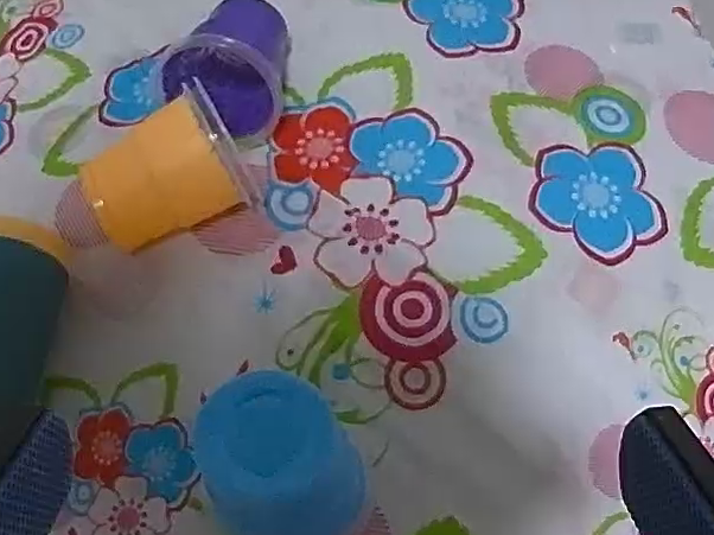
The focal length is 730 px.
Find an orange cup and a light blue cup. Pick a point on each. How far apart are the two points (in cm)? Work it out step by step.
Orange cup: pixel (161, 174), depth: about 36.7 cm
Light blue cup: pixel (280, 465), depth: about 25.2 cm
Difference across the image: about 13.1 cm
Depth difference = 36.7 - 25.2 = 11.5 cm
Distance = sqrt(difference across the image^2 + depth difference^2) = sqrt(13.1^2 + 11.5^2) = 17.4 cm
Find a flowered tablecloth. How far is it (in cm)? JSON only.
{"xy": [529, 471], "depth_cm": 32.1}
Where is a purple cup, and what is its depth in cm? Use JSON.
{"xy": [233, 68], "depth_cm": 41.5}
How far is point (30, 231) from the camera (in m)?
0.35
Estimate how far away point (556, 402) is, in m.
0.34
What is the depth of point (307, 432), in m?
0.26
